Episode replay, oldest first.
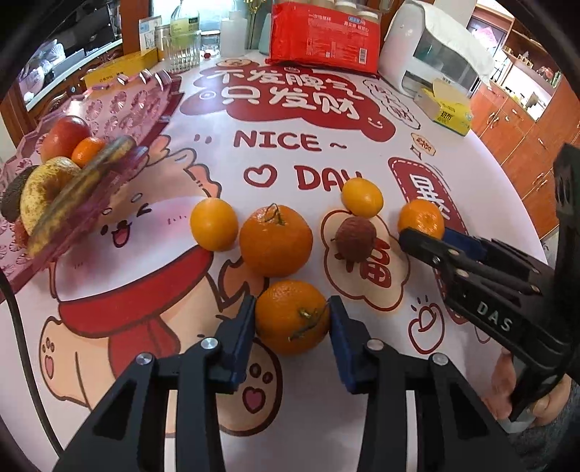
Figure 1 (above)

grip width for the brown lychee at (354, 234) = 1.1 inches
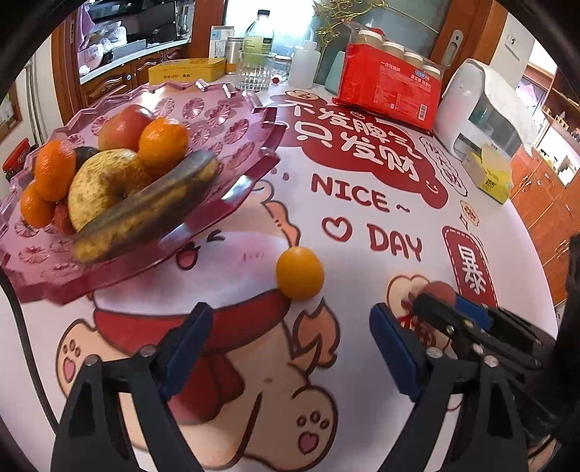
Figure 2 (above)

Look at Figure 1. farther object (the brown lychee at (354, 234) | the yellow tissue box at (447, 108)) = The yellow tissue box
